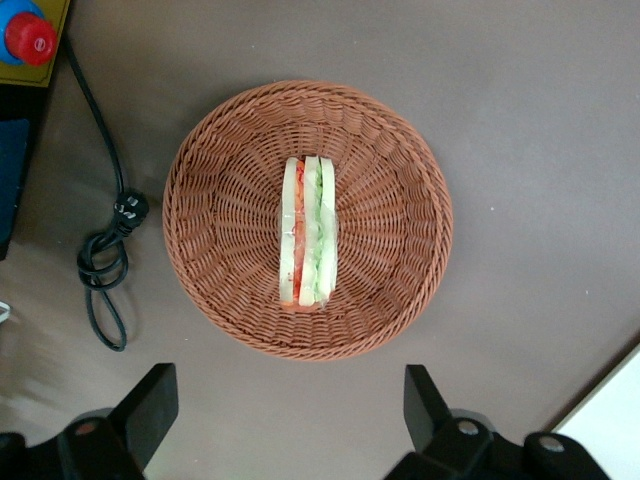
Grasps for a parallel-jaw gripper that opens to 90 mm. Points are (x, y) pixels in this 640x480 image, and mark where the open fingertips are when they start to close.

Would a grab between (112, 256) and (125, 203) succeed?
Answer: No

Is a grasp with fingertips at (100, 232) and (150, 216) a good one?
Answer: No

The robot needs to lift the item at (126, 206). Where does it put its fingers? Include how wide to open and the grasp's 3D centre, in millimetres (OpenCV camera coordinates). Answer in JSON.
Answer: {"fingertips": [[98, 221], [138, 242]], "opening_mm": 54, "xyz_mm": [-246, -16, 464]}

